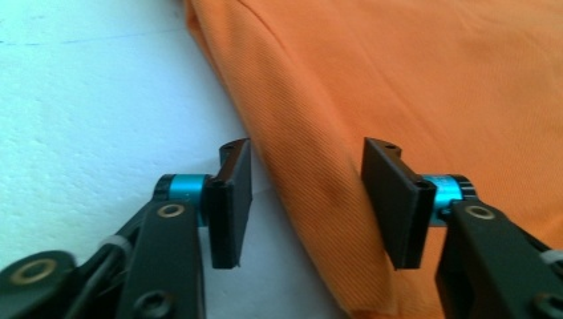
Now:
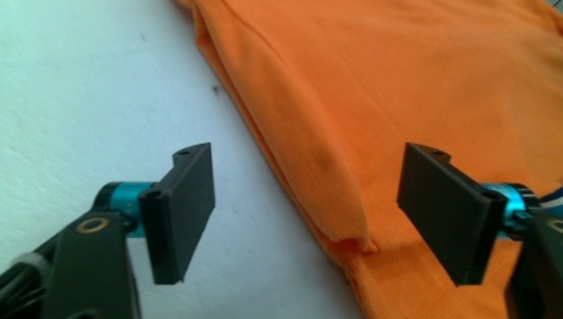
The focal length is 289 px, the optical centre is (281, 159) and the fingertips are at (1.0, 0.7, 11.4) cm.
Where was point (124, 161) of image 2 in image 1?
[163, 154]
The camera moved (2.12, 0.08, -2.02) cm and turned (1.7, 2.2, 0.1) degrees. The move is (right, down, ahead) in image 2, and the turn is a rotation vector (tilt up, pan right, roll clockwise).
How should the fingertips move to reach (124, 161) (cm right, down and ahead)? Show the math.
Same point in image 1: (163, 154)
Lens distortion: small
Without the rotation = (163, 154) rotated by (-1.7, -2.2, -0.1) degrees = (150, 163)
Disparity in x = 150 - 124 = 26 px
Pixels from centre = 150 - 281 = -131 px
Depth = (focal length * move right - pixels from centre * move ahead) / disparity = (289 * 2.12 - (-131) * (-2.02)) / 26 = (612.68 - 264.62) / 26 = 348.06 / 26 = 13.4 cm
Right of the camera = (x - centre x) * depth / focal length = (124 - 281) * 13.4 / 289 = -7.3 cm
Down from the camera = (y - centre y) * depth / focal length = (161 - 159) * 13.4 / 289 = 0.1 cm
From the fingertips = (right, down, depth) - fingertips = (-7.3, 0.1, 13.4) - (1.0, 0.7, 11.4) = (-8.3, -0.6, 2.0) cm
Between the fingers? no
